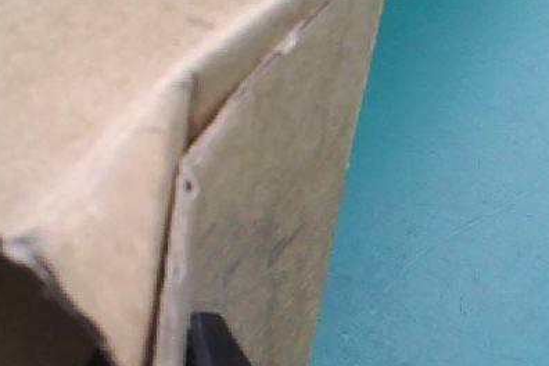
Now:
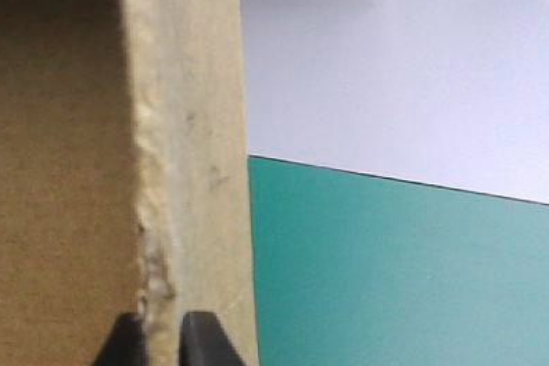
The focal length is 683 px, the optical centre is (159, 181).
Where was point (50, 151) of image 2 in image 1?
out of view
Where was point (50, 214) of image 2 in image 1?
out of view
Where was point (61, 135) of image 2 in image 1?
out of view
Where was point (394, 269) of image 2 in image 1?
out of view
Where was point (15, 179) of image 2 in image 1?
out of view
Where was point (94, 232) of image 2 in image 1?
out of view
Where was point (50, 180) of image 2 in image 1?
out of view
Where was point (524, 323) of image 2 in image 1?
out of view
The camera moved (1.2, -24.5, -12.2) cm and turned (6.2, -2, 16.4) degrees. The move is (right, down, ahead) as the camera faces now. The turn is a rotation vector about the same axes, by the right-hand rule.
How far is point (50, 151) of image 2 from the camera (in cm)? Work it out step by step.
In image 1: out of view, so can't triangulate
Depth by eye ~ 21.5 cm
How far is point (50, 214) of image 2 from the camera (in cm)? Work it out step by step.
In image 1: out of view, so can't triangulate
Depth by eye ~ 21.8 cm
